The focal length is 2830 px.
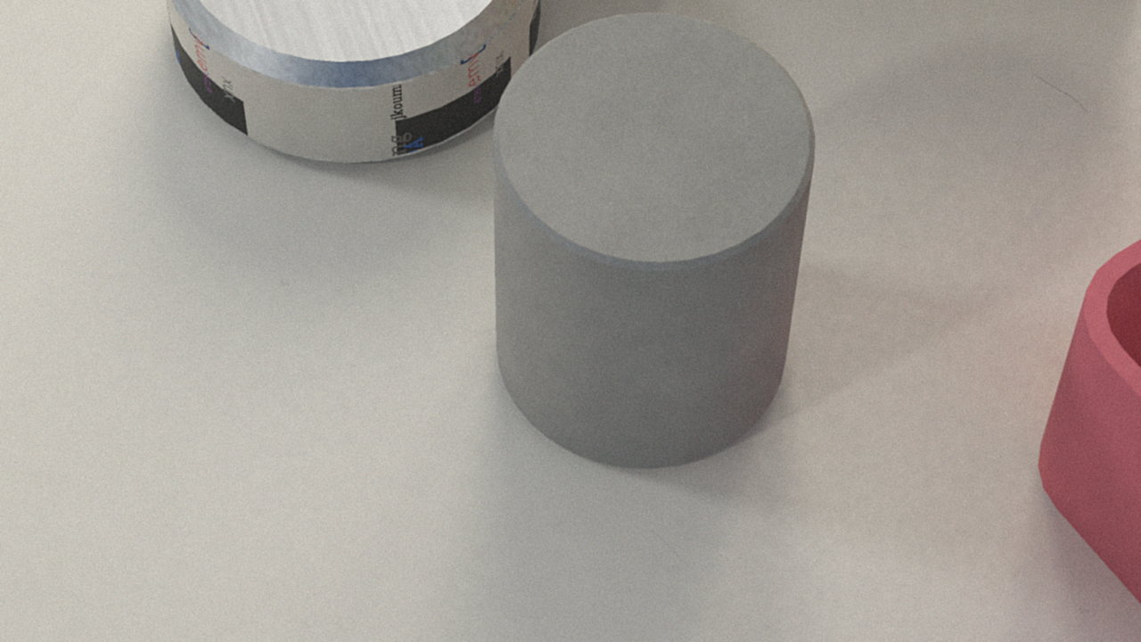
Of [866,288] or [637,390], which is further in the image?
[866,288]

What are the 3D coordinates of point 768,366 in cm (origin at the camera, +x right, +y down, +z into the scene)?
(4.1, 0.9, 58.3)

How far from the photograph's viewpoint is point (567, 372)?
56.8 cm

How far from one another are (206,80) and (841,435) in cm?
16.1

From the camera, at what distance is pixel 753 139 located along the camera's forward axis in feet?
1.789

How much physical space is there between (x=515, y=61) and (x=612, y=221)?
0.109 m

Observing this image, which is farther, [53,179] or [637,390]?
[53,179]

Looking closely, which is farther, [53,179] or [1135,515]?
[53,179]

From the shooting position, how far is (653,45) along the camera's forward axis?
1.830 ft

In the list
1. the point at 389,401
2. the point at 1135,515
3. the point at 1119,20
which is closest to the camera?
the point at 1135,515

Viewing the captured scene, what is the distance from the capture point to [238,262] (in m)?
0.620

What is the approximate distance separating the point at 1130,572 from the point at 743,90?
0.127 metres

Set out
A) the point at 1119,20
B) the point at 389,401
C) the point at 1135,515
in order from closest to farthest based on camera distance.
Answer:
the point at 1135,515 → the point at 389,401 → the point at 1119,20

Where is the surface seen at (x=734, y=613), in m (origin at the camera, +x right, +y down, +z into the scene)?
(0.033, 0.059, 0.574)

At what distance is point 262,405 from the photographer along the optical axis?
60.0 cm

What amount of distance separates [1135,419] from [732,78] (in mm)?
102

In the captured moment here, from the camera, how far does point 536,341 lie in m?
0.568

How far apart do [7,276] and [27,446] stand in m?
0.044

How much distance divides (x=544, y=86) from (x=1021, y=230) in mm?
132

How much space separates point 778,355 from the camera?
0.585 meters

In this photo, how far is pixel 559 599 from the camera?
57.6 centimetres

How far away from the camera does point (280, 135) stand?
0.626 meters

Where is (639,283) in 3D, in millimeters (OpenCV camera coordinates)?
(13, -7, 534)
